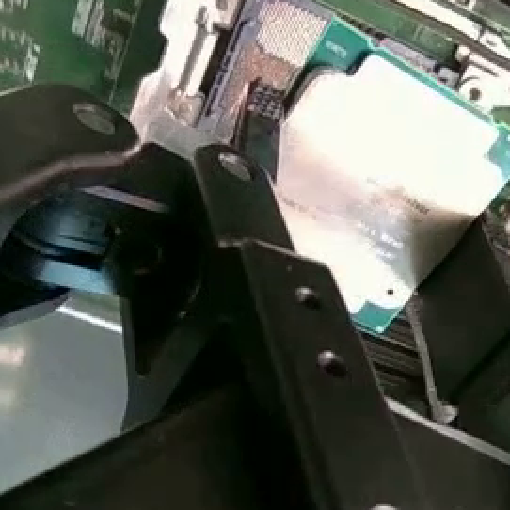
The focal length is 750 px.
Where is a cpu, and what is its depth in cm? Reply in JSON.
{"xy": [384, 175], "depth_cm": 15.0}
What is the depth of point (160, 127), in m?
0.206
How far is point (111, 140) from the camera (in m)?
0.108
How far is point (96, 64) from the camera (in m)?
0.203
